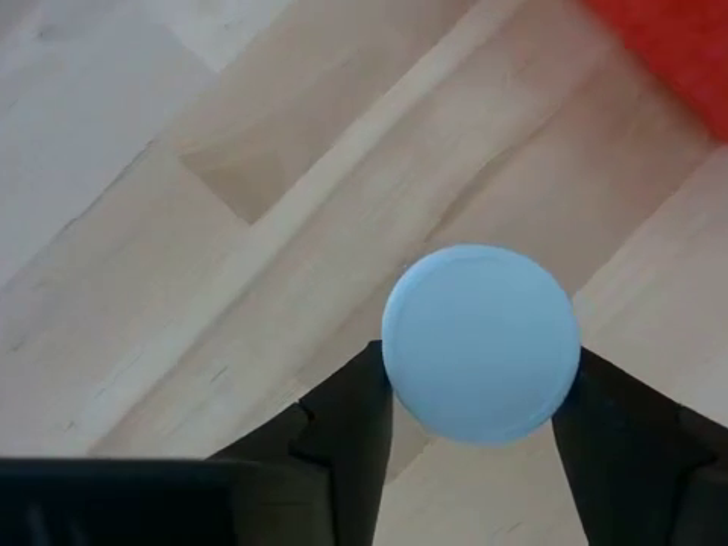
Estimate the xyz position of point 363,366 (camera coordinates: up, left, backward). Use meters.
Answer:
(-0.017, 0.000, -0.091)

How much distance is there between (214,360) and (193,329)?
1.2cm

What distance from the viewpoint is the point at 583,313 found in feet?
0.51

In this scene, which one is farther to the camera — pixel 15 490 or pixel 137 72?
pixel 137 72

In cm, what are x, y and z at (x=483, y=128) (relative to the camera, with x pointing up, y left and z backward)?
(4.9, -4.0, -16.2)

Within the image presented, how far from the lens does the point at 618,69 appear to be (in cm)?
15.8

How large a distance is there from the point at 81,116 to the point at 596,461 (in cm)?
18.6

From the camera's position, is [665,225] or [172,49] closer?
[665,225]

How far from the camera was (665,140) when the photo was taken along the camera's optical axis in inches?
6.12

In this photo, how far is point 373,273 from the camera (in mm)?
162

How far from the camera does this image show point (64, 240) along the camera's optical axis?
0.566 ft

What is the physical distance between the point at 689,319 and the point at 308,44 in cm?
15.7

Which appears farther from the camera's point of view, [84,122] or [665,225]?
[84,122]

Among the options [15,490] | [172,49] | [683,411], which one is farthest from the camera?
[172,49]

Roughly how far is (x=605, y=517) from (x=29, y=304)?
0.18 m

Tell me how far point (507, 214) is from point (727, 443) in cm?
10.9

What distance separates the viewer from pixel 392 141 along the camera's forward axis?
16.4 centimetres

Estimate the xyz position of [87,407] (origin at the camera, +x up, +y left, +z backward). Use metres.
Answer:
(-0.044, 0.090, -0.168)

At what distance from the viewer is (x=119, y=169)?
173 mm

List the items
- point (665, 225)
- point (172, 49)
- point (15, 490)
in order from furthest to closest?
point (172, 49) > point (665, 225) > point (15, 490)

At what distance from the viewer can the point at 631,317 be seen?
6.00 inches

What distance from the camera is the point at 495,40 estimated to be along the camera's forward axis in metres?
0.16
